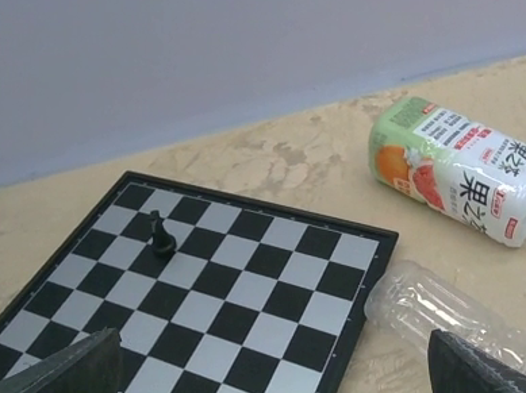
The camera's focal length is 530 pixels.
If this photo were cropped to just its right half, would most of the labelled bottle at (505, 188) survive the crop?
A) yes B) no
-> A
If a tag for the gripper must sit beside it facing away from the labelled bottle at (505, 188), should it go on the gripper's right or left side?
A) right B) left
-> B
